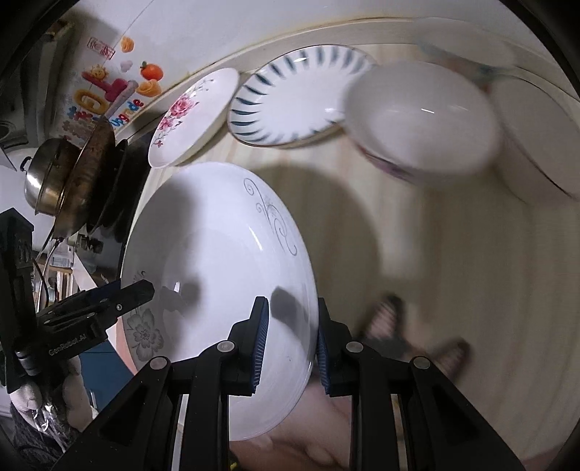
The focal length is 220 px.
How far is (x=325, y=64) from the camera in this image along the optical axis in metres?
0.24

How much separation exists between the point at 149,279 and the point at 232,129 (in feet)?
0.61

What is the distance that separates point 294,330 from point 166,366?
0.07m

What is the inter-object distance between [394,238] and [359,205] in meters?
0.04

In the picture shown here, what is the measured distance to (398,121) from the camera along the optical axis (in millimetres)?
177

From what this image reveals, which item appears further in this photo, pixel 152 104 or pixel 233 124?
pixel 152 104

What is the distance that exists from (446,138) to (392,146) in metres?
0.06

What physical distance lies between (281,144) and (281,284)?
0.15 m

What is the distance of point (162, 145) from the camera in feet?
1.14

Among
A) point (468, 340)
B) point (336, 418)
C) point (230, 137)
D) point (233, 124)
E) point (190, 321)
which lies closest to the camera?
point (468, 340)

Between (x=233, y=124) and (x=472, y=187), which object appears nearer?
(x=472, y=187)

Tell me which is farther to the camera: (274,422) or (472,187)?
(472,187)

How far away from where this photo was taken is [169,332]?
175mm

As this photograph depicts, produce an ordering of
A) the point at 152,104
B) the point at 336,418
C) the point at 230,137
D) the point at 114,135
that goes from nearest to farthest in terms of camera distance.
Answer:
the point at 336,418
the point at 230,137
the point at 114,135
the point at 152,104

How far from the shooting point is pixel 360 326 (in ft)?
0.50

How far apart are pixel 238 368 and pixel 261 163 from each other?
0.21 metres

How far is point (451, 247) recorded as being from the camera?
135 millimetres

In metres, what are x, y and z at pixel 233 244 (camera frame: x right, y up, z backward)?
(-0.041, -0.006, -0.159)

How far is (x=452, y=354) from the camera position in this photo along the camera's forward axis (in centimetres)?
11.4

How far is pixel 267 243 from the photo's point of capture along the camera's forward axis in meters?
0.14

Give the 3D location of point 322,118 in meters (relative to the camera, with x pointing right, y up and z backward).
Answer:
(0.034, 0.125, -0.214)

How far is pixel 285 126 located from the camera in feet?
0.76

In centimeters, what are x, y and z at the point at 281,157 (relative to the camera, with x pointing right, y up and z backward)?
(-0.8, 8.1, -22.3)
